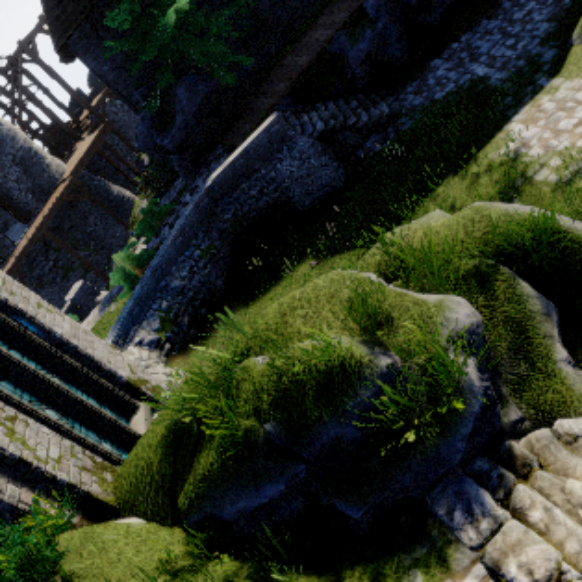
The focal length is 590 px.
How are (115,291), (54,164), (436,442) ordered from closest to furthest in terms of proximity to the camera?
1. (436,442)
2. (115,291)
3. (54,164)

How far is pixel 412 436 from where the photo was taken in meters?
5.77

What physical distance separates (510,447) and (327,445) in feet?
6.26

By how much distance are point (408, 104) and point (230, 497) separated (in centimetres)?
1491

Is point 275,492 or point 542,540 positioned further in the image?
point 275,492

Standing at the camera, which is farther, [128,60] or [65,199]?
[65,199]

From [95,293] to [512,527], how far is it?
73.7 ft

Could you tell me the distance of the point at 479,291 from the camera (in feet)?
25.1

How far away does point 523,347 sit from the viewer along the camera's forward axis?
7.11m

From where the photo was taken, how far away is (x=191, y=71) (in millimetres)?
22765

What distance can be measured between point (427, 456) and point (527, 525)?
109 centimetres

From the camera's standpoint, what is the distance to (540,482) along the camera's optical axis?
568 centimetres

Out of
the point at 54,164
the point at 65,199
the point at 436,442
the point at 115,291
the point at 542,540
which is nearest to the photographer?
the point at 542,540

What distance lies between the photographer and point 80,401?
32.2 ft

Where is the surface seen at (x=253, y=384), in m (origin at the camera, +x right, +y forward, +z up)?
(-0.46, 6.90, -1.14)

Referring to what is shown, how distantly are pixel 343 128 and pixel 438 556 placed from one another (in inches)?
591

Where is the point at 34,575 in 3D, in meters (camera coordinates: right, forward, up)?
(-2.45, 5.25, -2.73)

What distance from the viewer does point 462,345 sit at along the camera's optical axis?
6.40 metres

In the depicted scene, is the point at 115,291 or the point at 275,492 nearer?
the point at 275,492

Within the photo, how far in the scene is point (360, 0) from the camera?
21.0 meters

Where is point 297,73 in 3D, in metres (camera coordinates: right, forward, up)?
(0.16, 20.91, 7.07)

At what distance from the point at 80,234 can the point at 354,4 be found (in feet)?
77.4

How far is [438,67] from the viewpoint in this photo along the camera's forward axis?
61.6 ft
